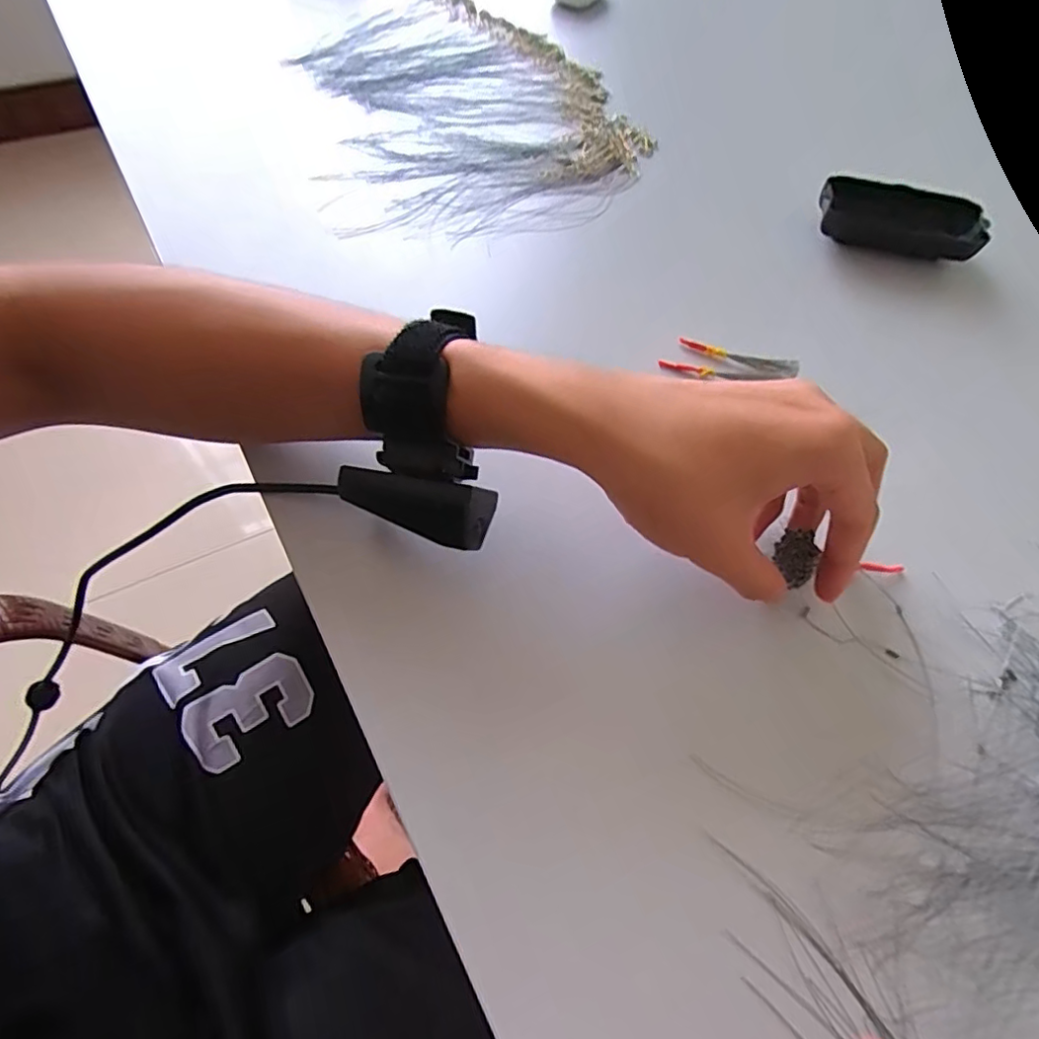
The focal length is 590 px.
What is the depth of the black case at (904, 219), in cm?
42.2
